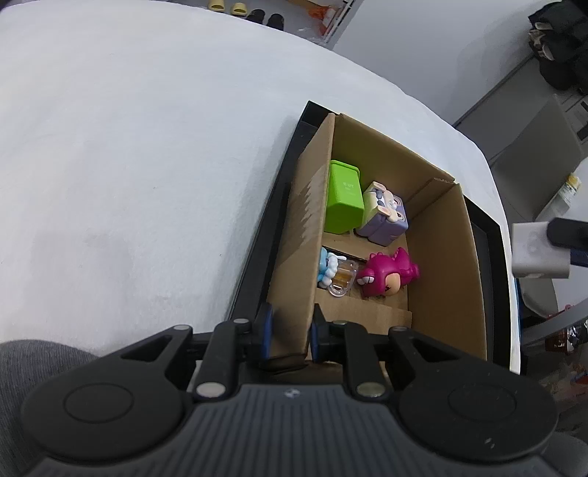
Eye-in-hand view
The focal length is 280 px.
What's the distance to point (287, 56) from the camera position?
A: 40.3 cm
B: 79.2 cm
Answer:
A
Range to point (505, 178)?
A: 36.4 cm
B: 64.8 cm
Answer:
B
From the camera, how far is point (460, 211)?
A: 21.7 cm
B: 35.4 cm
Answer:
A
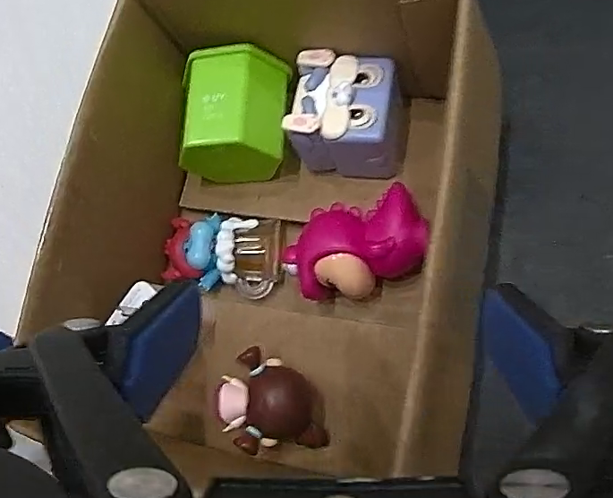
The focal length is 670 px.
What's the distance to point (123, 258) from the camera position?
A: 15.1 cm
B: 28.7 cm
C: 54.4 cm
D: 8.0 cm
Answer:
B
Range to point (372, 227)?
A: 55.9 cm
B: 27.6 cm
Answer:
B
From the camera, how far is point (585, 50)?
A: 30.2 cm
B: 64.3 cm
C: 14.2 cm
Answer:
A
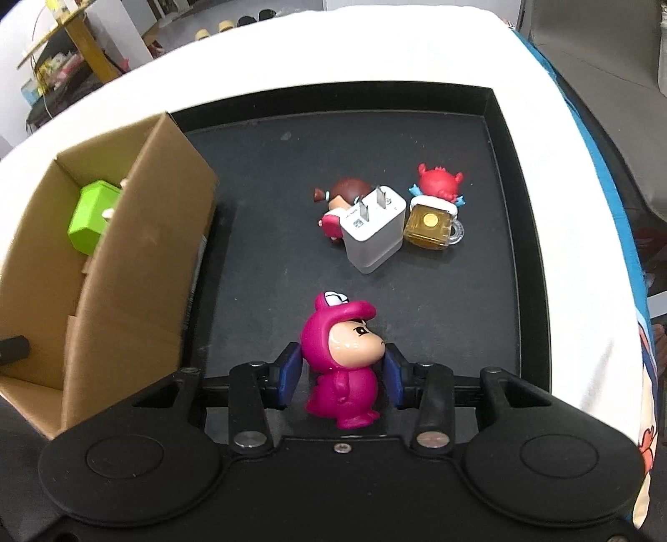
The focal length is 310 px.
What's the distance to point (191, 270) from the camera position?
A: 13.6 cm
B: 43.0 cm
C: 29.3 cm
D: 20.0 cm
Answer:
D
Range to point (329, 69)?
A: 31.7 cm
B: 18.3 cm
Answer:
A
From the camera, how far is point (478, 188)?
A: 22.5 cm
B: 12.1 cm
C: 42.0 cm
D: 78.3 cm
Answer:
A
